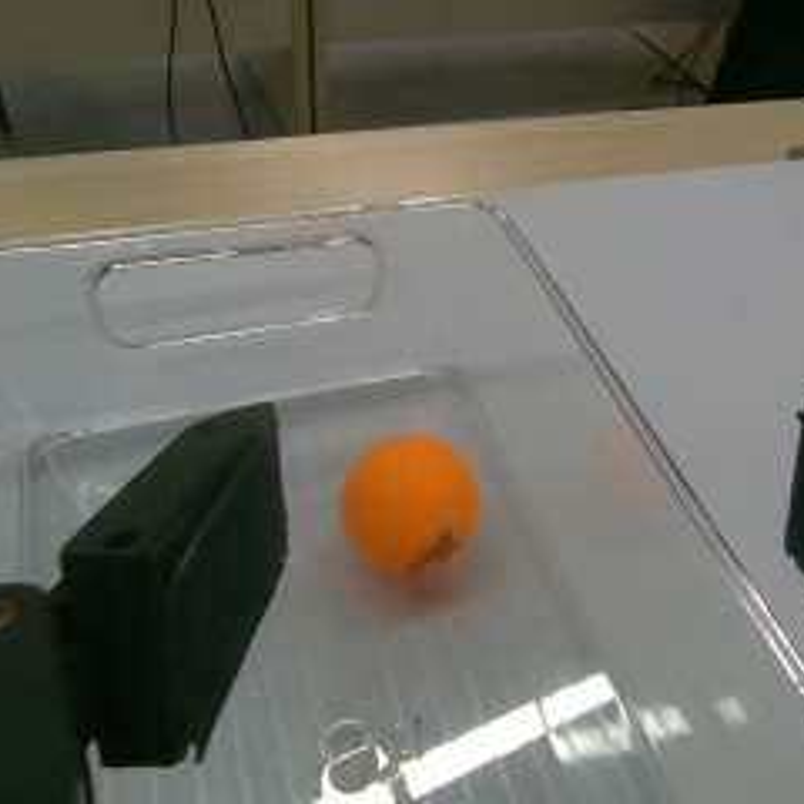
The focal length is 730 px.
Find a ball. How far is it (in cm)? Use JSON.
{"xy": [407, 504], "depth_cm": 20.4}
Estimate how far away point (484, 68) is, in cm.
191.8
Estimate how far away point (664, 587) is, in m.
0.236
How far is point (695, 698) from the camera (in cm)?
21.3
